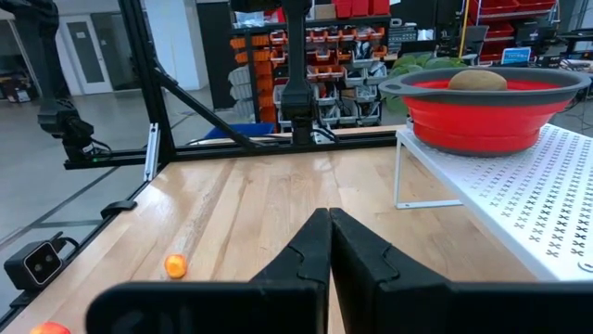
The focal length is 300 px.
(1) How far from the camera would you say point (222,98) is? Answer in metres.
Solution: 4.186 metres.
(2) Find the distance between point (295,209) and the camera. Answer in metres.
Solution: That's 0.532 metres.
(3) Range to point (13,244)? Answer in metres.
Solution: Close to 1.938 metres.
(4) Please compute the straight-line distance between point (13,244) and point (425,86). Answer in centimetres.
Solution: Approximately 262.2 centimetres.
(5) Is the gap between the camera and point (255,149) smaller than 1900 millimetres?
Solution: yes
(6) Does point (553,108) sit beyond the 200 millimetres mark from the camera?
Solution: yes
